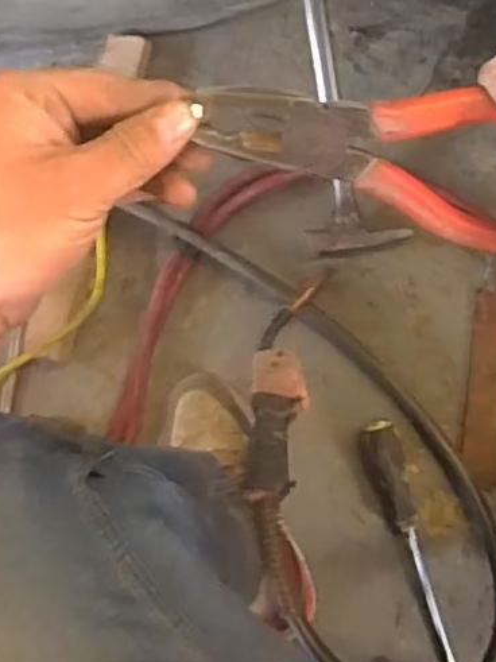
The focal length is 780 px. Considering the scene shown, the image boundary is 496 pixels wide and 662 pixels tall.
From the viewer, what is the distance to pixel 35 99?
11.77 inches

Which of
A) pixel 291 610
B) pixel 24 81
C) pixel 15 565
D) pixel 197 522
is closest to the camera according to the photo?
pixel 24 81

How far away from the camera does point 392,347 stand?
828 millimetres

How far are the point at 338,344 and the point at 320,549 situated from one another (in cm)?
21.3

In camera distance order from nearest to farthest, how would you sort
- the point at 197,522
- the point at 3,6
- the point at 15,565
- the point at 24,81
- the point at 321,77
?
the point at 24,81 < the point at 15,565 < the point at 197,522 < the point at 321,77 < the point at 3,6

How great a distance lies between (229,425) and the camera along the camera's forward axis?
31.15 inches

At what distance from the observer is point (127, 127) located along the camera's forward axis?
0.30m

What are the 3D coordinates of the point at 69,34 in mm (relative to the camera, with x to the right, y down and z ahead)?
(-216, -359, 945)

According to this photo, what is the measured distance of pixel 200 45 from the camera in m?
0.89

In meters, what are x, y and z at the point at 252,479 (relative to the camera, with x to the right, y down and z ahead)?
(0.005, 0.135, 0.723)

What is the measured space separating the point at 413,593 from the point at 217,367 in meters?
0.31

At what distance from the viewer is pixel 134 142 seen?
0.30m

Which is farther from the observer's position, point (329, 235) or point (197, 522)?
point (329, 235)

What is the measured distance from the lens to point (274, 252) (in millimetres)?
866

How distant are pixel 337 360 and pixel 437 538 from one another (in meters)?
0.21

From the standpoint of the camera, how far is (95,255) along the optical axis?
876 mm

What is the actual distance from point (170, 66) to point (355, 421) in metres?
0.45

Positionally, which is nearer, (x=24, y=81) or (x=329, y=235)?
(x=24, y=81)

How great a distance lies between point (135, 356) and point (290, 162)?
1.886ft

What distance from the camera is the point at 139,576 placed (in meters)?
0.41

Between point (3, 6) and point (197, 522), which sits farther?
point (3, 6)

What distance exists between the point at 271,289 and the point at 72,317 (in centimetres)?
21.8

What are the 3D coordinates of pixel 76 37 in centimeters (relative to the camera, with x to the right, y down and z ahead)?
(-20.6, -35.4, 93.9)
